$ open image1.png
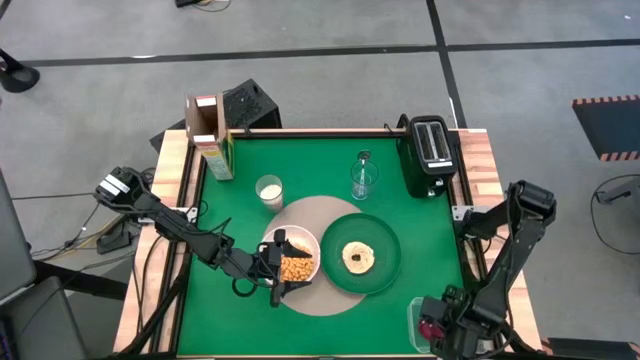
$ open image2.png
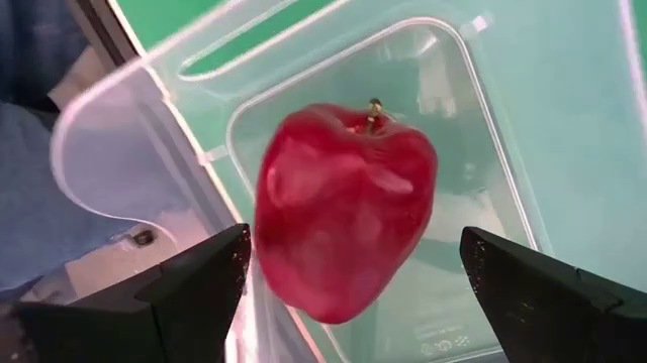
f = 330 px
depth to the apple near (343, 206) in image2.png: 96 mm
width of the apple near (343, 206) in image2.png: 56 mm
